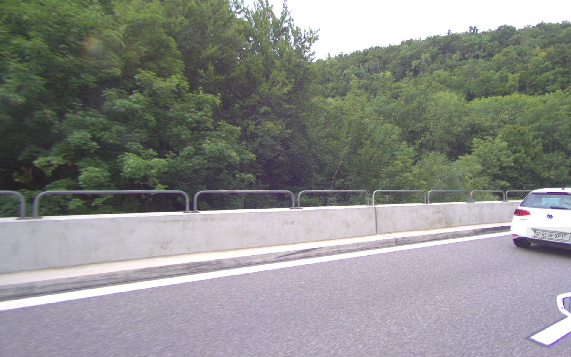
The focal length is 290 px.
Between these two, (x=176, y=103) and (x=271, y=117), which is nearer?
(x=176, y=103)

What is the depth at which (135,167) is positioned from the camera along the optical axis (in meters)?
6.55

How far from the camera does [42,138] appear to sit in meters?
8.22

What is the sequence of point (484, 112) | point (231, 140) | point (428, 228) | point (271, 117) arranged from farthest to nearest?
point (484, 112), point (271, 117), point (231, 140), point (428, 228)

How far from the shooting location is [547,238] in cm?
517

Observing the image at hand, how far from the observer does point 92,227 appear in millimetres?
4636

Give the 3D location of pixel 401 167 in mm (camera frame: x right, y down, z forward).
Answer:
(5175, -591, 13372)

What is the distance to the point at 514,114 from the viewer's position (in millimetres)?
54313

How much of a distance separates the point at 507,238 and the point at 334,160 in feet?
33.8

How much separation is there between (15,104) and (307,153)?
1349 cm

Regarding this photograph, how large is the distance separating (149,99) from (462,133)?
5465 centimetres

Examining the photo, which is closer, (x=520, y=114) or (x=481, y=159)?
(x=481, y=159)

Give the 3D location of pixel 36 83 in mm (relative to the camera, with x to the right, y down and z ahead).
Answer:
(-5461, -2031, 6372)

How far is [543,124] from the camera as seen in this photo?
4761 centimetres

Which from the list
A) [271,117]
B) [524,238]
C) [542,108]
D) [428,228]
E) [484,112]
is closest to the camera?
[524,238]

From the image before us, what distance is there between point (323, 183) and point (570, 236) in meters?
12.4

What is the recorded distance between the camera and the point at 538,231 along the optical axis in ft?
17.8

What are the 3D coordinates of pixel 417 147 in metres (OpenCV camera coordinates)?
(27.35, -6.70, 61.47)

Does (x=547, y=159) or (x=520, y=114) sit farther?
(x=520, y=114)

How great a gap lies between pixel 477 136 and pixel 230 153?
56226 mm

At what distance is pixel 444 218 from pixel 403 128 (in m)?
55.3

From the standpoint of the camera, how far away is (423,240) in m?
7.33

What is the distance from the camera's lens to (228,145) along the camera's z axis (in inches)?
364
